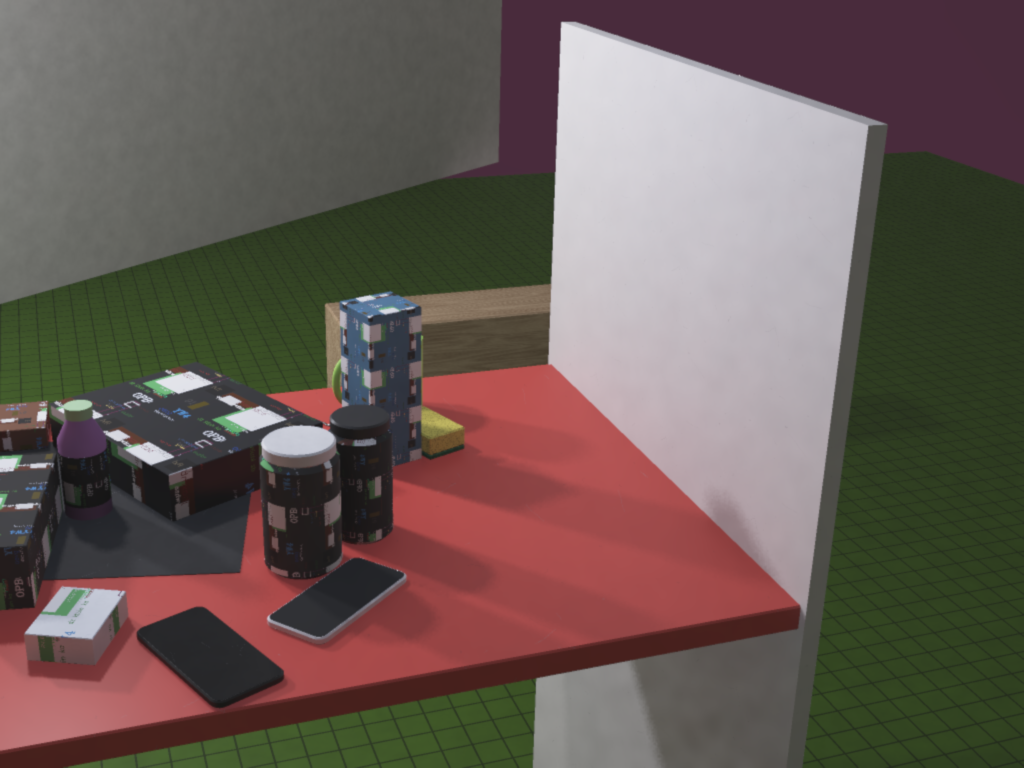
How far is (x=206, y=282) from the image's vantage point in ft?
15.455

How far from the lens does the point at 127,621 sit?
127.4 cm

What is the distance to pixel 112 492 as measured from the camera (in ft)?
4.994

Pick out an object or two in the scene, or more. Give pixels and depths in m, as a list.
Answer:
- jar [364,472]: 1.387 m

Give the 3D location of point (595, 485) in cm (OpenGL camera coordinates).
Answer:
(10.0, -12.2, -157.3)

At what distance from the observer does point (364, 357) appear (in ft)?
5.063

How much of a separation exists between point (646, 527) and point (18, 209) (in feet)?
11.565

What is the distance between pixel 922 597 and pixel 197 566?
1.910 m

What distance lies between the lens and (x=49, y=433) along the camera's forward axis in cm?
167.1

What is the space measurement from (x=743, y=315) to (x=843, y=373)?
0.178 meters

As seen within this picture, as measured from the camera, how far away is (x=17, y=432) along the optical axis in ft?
5.282

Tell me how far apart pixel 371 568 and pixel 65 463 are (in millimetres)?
365

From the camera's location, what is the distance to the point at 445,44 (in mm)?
6068

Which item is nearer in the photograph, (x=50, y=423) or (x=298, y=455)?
(x=298, y=455)

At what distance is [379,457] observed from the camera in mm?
1389

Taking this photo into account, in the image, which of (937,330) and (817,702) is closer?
(817,702)

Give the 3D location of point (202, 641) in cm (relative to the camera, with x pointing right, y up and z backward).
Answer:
(-29.0, -24.2, -123.1)
